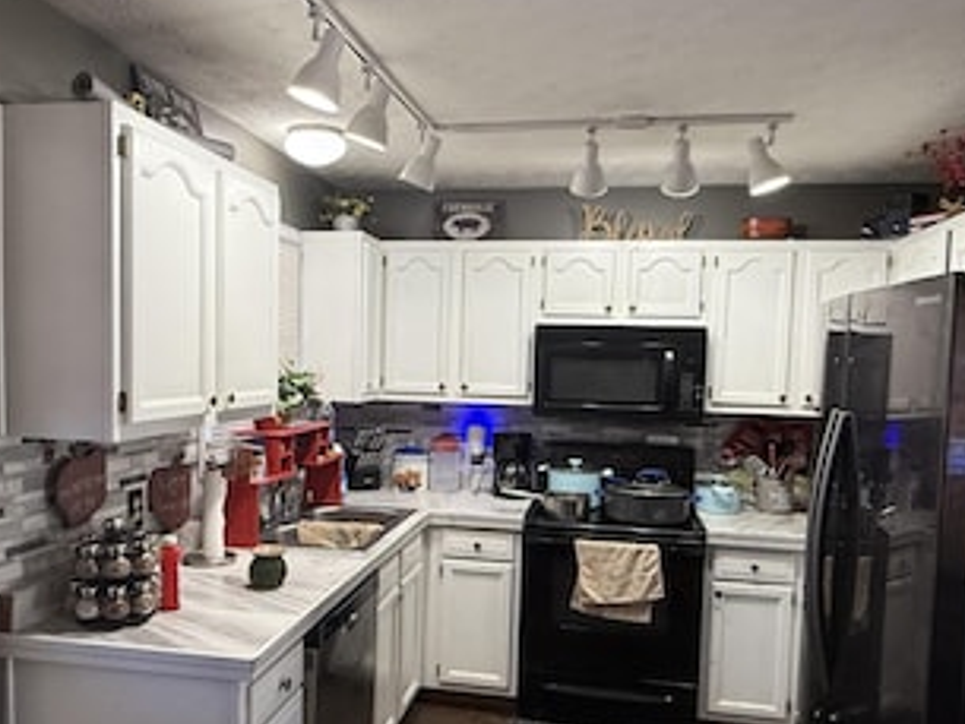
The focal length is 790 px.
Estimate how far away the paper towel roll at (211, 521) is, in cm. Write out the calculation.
Edges: (214, 464), (211, 565)
Actual size ≈ 32.6 cm
Apparent size = √((214 − 211)² + (565 − 464)²) = 101 px
Distance from the camera = focal length × actual size ÷ apparent size = 790 × 32.6 ÷ 101 = 255.0 cm
